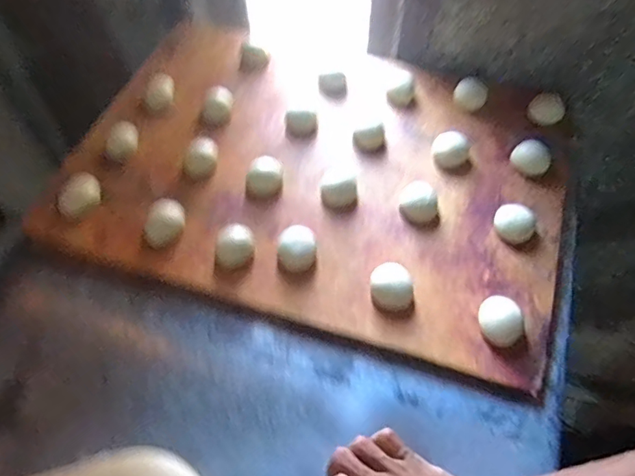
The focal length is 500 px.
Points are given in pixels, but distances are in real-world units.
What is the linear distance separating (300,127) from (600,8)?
0.403 meters

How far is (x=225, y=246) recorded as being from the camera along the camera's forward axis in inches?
21.93

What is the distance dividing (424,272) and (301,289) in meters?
0.136

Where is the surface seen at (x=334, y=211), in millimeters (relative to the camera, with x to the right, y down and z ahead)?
(21, -32, 598)

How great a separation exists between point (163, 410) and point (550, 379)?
0.385m

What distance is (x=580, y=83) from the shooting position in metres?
0.739

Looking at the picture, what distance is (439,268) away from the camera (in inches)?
21.92

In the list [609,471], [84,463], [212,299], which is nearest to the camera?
[609,471]

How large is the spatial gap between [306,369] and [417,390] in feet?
0.368

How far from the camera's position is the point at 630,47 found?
0.652 m

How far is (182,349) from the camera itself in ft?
1.722

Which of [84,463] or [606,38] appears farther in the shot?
[606,38]

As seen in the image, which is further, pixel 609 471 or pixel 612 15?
pixel 612 15

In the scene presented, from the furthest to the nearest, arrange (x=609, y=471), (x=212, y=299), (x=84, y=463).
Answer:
1. (x=212, y=299)
2. (x=84, y=463)
3. (x=609, y=471)

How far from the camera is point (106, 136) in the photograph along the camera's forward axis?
66.0 cm

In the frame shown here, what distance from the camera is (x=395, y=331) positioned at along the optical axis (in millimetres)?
513

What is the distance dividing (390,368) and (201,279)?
0.733 ft

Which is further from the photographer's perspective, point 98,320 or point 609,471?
point 98,320

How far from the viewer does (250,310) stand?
538mm

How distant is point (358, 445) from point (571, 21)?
598 millimetres

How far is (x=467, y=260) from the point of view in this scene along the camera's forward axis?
22.14 inches

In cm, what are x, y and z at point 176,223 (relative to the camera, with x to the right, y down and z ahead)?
(-16.5, -1.7, 58.8)

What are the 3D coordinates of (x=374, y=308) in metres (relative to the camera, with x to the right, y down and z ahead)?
(0.060, 0.074, 0.527)
